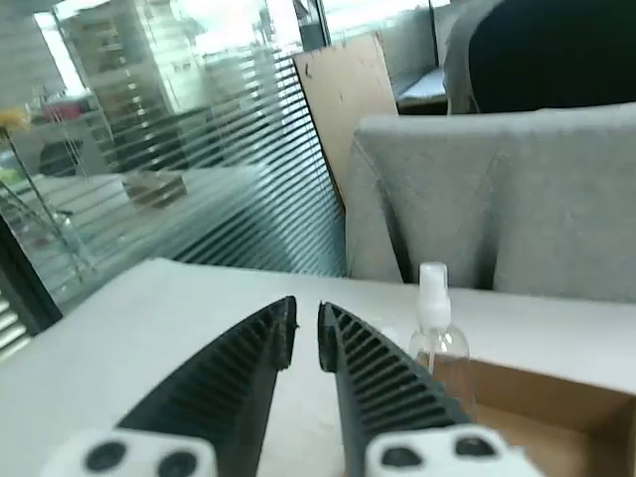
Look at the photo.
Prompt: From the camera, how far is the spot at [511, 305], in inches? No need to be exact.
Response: The spot at [511, 305] sits about 21 inches away.

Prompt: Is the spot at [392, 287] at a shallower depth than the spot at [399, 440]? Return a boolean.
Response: False

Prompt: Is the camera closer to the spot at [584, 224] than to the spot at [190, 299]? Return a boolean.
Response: True

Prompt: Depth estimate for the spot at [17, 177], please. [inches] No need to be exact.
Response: About 28 inches from the camera.

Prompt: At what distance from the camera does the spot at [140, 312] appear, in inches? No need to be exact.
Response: Its depth is about 27 inches.

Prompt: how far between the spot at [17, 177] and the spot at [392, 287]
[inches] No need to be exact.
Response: Straight line: 24 inches.

